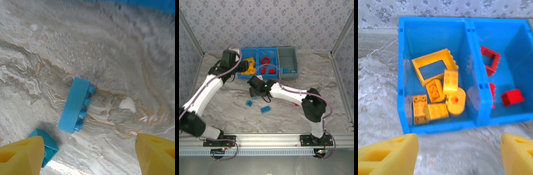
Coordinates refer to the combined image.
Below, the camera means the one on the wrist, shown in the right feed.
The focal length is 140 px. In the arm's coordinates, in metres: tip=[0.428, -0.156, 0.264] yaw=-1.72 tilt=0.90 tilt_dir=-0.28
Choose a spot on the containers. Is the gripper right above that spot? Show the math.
Containers: at (441, 127)
Where the gripper would land: (441, 150)
Offset right in the picture ≈ -0.004 m
Offset up in the picture ≈ 0.041 m
Picture right, in the arm's axes = (cos(yaw), sin(yaw)) = (cos(-1.72), sin(-1.72)) = (-0.149, -0.989)
Picture up, in the arm's axes = (-sin(yaw), cos(yaw)) = (0.989, -0.149)
Move = offset right × picture right + offset up × picture up = -0.004 × (-0.149, -0.989) + 0.041 × (0.989, -0.149) = (0.041, -0.002) m
New position = tip + move = (0.428, -0.156) + (0.041, -0.002) = (0.469, -0.158) m
Length of the move = √(0.041² + (-0.002)²) = 0.041 m
Lined up (within 0.02 m)? 0.041 ≥ 0.02, so no
